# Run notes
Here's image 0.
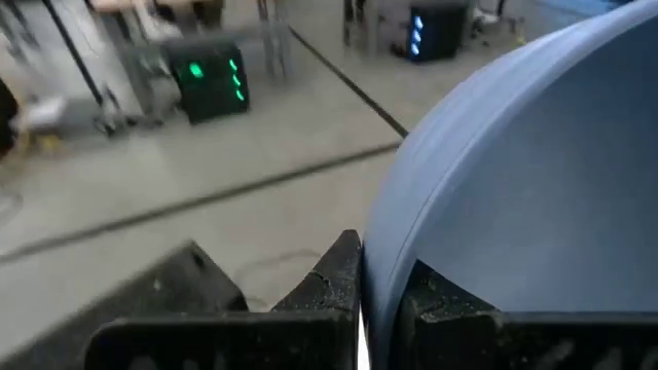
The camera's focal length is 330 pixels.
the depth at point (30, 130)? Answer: Somewhere near 2.23 m.
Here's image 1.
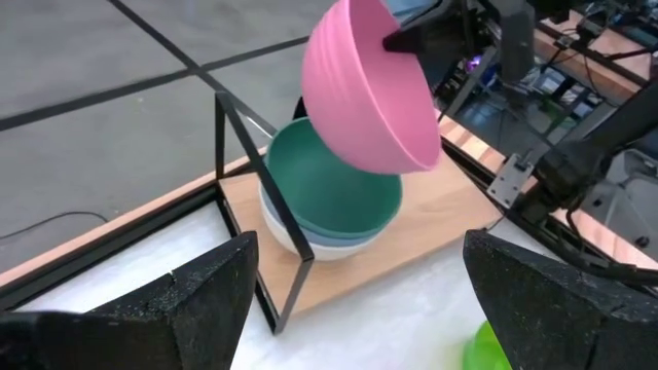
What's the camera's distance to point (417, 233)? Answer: Around 0.49 m.
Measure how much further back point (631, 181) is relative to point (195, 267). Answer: Around 2.07 m, I think.
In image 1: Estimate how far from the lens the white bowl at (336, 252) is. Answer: 0.33 m or so.
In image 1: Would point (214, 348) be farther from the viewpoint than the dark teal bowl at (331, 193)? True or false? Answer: false
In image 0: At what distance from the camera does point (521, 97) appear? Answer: 0.06 m or so.
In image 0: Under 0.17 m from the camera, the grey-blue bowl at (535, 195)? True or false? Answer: true
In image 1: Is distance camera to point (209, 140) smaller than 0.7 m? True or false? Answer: false
